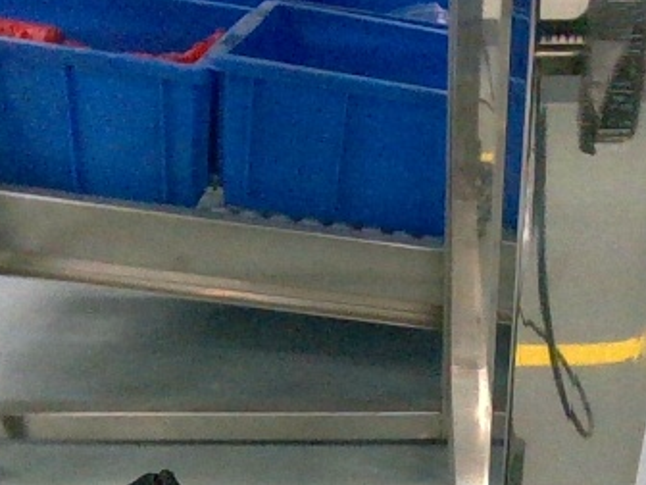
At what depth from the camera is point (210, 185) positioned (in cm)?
93.3

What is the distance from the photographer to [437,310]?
88.4cm

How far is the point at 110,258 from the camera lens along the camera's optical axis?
2.945ft

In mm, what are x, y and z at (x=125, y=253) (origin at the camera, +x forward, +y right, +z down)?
(893, -217, 14)

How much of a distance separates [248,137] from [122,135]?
138 mm

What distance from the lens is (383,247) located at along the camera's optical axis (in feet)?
2.80

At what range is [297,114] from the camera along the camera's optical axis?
85.1cm

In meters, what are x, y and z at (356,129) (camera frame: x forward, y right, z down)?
(0.855, 0.038, -0.121)

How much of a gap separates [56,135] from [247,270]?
24.9 centimetres

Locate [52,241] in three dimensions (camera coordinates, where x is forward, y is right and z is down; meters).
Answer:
(0.898, -0.296, 0.001)

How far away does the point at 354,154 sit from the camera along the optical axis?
869mm

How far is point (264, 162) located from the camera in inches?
34.71

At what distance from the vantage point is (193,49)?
1090 millimetres

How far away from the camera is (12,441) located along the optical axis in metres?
1.01
